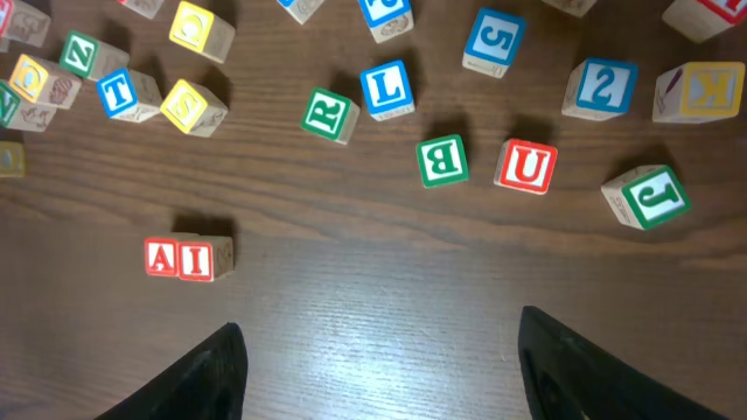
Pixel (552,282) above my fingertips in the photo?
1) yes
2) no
1

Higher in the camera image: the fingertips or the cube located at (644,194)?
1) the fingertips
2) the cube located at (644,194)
2

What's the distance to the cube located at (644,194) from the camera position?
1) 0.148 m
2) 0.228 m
2

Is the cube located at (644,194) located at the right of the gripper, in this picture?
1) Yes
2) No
1

